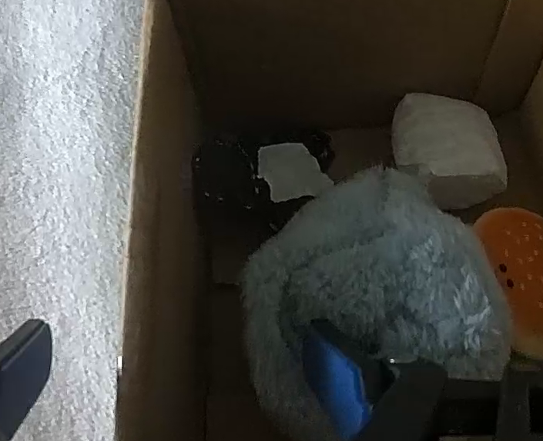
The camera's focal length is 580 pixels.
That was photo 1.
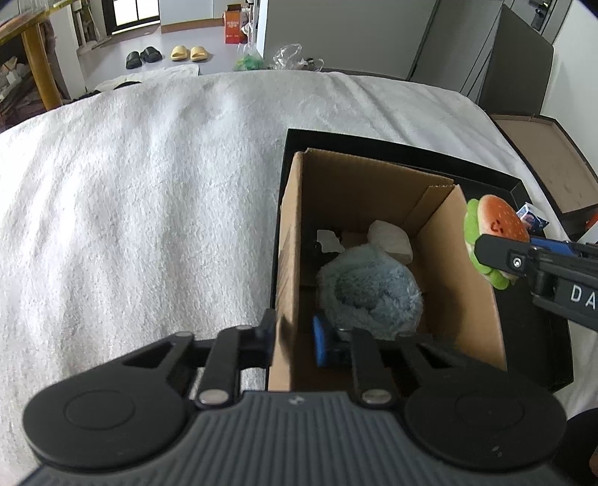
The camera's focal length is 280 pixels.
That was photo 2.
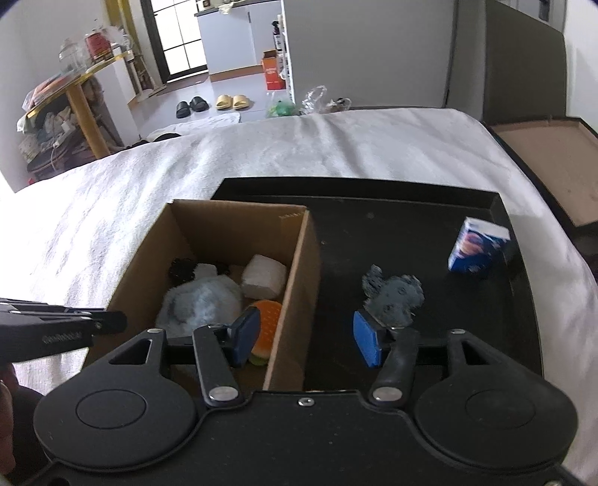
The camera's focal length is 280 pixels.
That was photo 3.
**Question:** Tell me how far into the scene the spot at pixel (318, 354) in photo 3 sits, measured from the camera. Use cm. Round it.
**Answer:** 24 centimeters.

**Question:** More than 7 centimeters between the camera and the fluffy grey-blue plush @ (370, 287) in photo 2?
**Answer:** Yes.

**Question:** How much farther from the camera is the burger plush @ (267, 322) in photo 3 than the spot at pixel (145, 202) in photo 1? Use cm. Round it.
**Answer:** 9 centimeters.

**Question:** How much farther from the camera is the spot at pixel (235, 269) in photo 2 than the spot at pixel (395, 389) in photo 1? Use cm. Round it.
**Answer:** 15 centimeters.

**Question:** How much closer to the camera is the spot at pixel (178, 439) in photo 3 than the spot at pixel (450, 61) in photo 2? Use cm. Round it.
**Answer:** 98 centimeters.

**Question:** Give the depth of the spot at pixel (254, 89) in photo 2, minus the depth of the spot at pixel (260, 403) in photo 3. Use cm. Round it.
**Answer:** 37 centimeters.

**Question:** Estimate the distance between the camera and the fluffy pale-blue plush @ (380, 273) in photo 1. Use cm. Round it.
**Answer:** 15 centimeters.

